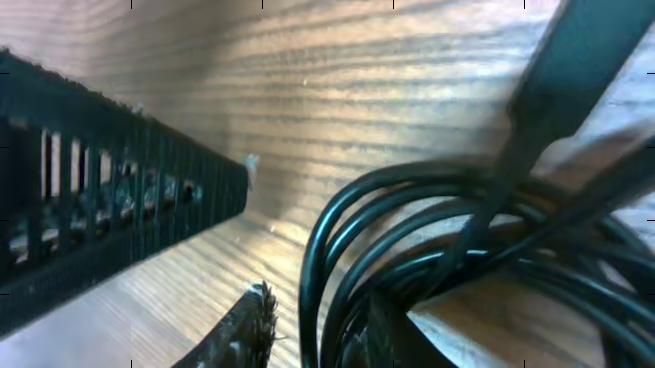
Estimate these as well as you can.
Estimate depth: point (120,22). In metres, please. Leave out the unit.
0.190
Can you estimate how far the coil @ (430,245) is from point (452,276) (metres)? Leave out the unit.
0.012
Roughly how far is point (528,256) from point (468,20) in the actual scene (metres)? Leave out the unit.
0.070
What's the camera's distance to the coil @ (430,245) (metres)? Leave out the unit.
0.103
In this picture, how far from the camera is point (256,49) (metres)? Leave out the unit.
0.139
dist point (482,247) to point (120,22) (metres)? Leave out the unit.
0.220
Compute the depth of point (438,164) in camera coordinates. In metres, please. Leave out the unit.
0.101
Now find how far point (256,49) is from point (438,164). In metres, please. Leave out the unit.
0.089
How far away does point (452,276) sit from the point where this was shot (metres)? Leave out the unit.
0.095
